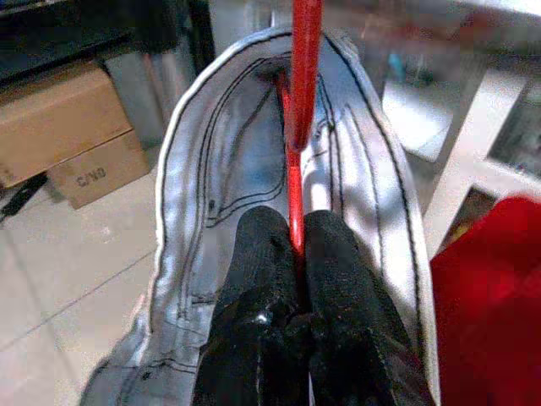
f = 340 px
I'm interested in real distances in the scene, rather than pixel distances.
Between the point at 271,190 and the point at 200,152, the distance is 3.5 centimetres.
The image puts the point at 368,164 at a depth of 11.2 centimetres.
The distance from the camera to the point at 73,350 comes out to 87.2 centimetres.
